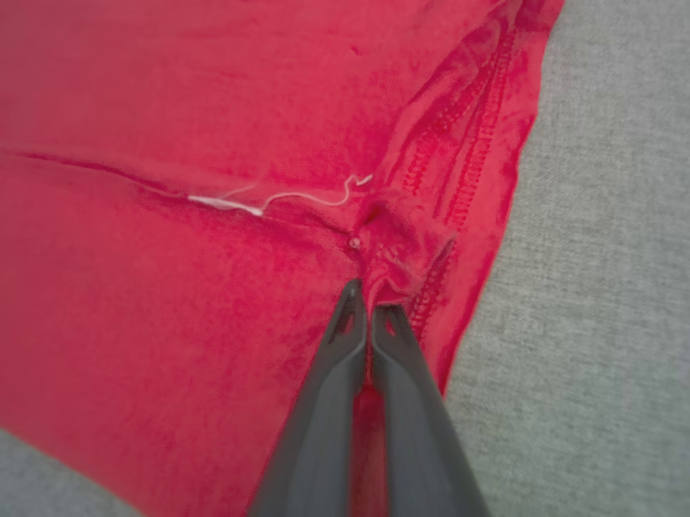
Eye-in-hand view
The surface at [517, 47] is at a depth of five inches.
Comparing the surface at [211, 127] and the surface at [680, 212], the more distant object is the surface at [211, 127].
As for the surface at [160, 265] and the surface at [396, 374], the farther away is the surface at [160, 265].
